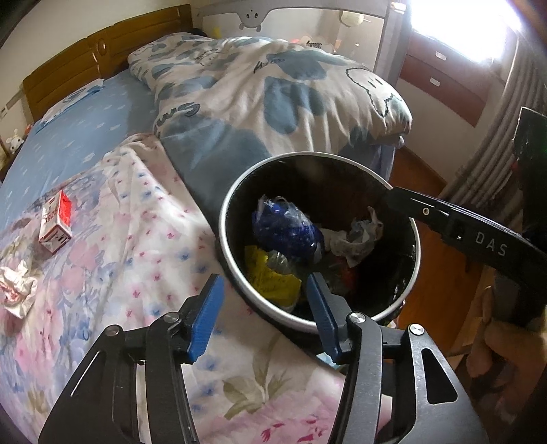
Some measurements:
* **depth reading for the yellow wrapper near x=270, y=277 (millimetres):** 199
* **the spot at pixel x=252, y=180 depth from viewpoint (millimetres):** 222
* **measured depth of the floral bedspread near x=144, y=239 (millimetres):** 186
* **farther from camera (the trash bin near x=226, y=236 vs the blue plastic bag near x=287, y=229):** blue plastic bag
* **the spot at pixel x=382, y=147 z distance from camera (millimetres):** 514
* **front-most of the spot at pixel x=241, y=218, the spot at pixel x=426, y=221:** spot at pixel x=426, y=221
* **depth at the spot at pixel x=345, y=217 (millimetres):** 272
